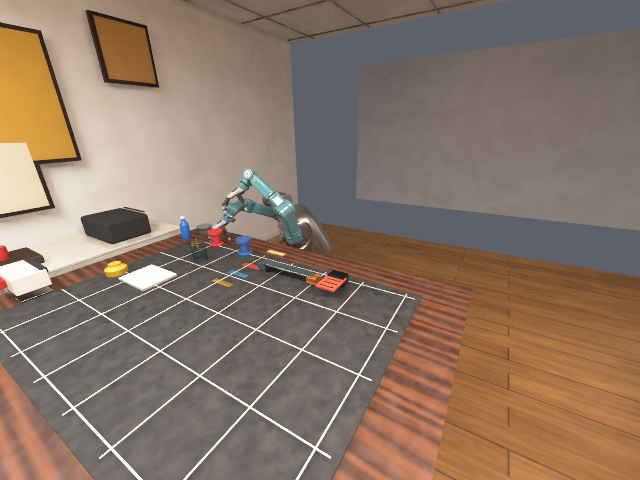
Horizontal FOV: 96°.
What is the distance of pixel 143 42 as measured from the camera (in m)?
2.230

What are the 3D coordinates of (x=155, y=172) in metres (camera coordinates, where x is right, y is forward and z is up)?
(-1.465, 2.549, 0.601)

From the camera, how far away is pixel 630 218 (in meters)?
4.313

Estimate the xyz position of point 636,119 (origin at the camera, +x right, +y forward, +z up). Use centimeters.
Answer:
(437.9, 396.0, 166.7)

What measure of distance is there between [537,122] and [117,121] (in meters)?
5.578

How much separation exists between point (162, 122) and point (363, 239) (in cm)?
282.7

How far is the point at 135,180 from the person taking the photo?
241.9cm

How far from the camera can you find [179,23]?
8.210 ft

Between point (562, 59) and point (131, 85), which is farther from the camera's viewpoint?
point (562, 59)

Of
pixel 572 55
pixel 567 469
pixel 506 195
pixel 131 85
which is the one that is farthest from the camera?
pixel 506 195

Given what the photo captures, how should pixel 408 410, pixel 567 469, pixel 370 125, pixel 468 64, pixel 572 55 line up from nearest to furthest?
pixel 408 410, pixel 567 469, pixel 572 55, pixel 468 64, pixel 370 125

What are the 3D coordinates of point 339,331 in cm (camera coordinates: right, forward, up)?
(7.0, 102.8, -32.9)

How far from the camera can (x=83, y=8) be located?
1949 mm

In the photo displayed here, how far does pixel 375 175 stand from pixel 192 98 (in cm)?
420.2

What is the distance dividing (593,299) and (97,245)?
413.5cm

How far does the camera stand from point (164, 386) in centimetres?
82.3

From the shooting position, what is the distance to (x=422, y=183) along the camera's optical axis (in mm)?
5714

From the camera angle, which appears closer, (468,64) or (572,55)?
(572,55)

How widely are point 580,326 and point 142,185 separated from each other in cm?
383.7

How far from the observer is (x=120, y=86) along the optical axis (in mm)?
2210

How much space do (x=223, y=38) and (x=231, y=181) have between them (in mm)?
1422

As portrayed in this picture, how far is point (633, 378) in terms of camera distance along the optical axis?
6.056ft

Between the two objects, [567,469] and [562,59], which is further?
[562,59]
